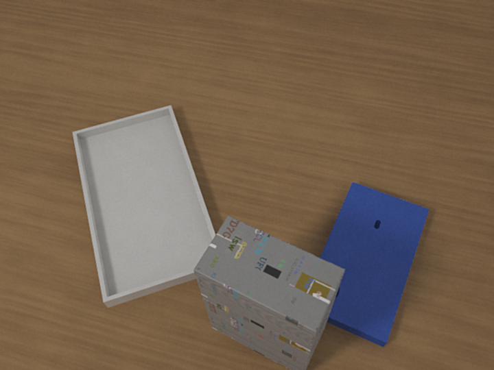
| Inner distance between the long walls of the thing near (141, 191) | 11 centimetres |
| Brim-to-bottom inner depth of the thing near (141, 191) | 1 centimetre |
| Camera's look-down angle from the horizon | 57° |
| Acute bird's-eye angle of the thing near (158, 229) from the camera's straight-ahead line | 16° |
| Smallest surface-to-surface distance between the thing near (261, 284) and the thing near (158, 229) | 2 centimetres |
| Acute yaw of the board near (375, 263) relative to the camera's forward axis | 29° |
